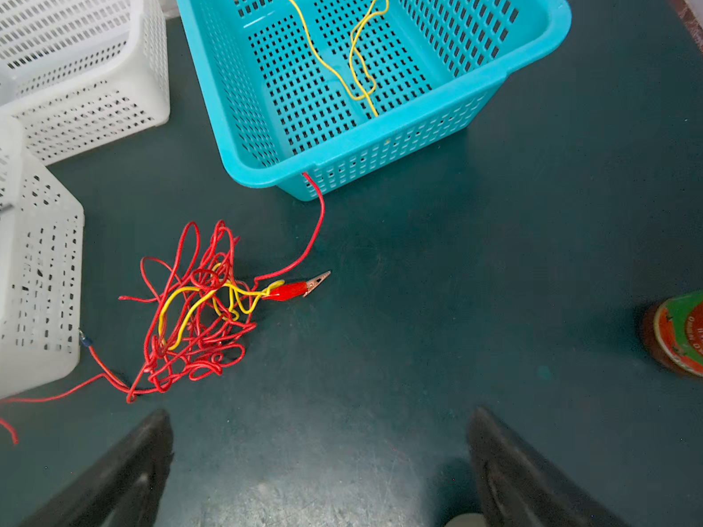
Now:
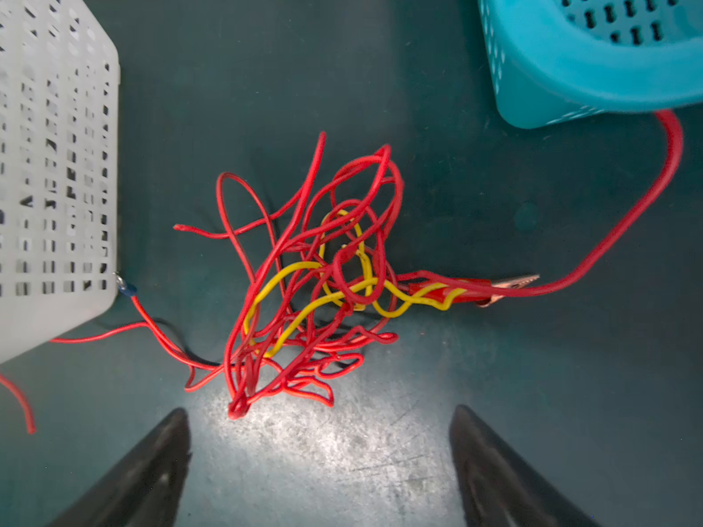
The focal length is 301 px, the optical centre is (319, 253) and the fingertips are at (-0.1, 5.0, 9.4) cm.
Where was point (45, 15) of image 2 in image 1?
[42, 196]
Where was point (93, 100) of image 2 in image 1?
[67, 236]
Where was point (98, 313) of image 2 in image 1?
[67, 370]
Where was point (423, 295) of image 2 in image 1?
[264, 292]
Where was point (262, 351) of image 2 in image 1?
[167, 347]
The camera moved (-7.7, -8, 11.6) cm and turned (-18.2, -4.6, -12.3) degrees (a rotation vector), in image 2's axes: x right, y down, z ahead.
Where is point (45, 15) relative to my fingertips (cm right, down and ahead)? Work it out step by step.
In image 1: (42, 196)
Lens distortion: small
With the camera's turn undone = (42, 196) rotated by (18.2, 4.6, 12.3) degrees = (77, 32)
Disparity in x = 77 − 45 = 32 px
Pixels from centre = 77 − 319 = -242 px
Depth = (focal length × move right − pixels from centre × move ahead) ÷ disparity = (301 × (-7.7) − (-242) × 11.6) ÷ 32 = (-2317.7 − (-2807.2)) ÷ 32 = 489.5 ÷ 32 = 15.3 cm
Right of the camera ≈ -14.1 cm
Down from the camera ≈ -11.4 cm
From the fingertips = (right, down, depth) − fingertips = (-14.1, -11.4, 15.3) − (-0.1, 5.0, 9.4) = (-14.0, -16.4, 5.9) cm
Between the fingers? no
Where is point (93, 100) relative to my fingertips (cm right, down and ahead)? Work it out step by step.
In image 1: (67, 236)
Lens distortion: small, but non-square pixels can throw off triangulation
Estimated depth ≈ 19.7 cm
Right of the camera ≈ -14.9 cm
Down from the camera ≈ -9.5 cm
From the fingertips = (right, down, depth) − fingertips = (-14.9, -9.5, 19.7) − (-0.1, 5.0, 9.4) = (-14.8, -14.5, 10.3) cm
Between the fingers? no
